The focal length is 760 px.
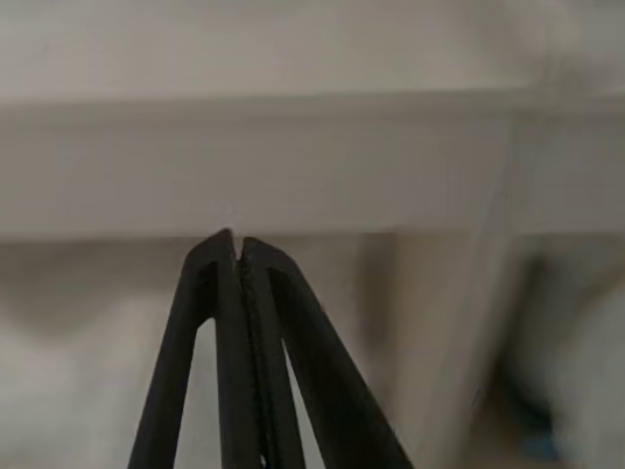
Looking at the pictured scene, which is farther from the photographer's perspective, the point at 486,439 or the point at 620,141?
the point at 486,439

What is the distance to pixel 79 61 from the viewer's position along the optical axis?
439 mm

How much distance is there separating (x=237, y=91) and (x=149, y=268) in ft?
1.064

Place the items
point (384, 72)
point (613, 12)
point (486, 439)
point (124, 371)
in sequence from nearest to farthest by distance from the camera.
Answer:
point (384, 72) → point (613, 12) → point (124, 371) → point (486, 439)

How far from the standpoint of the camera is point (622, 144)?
46.9 centimetres

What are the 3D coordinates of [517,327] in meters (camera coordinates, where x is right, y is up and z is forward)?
(0.215, -0.101, 0.861)

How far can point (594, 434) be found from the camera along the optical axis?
786 mm

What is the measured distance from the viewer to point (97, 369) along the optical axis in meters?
0.687

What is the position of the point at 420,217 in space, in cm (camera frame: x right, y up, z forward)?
(6.5, 1.0, 49.7)

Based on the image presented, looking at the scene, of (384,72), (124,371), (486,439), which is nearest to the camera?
(384,72)

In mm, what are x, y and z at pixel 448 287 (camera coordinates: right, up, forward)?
(92, -38, 556)

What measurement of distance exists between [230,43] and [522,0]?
0.163 m

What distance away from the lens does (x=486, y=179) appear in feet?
1.580

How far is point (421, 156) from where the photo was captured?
460mm

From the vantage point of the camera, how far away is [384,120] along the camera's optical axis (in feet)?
1.440

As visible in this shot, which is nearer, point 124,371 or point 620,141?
point 620,141

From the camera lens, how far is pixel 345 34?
1.555 feet

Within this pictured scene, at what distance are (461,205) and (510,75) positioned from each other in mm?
88

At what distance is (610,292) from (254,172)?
1.331 ft

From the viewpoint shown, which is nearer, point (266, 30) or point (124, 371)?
point (266, 30)

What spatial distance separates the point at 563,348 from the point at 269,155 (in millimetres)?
443

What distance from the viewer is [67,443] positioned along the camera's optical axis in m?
0.715

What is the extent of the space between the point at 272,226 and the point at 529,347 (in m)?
0.453
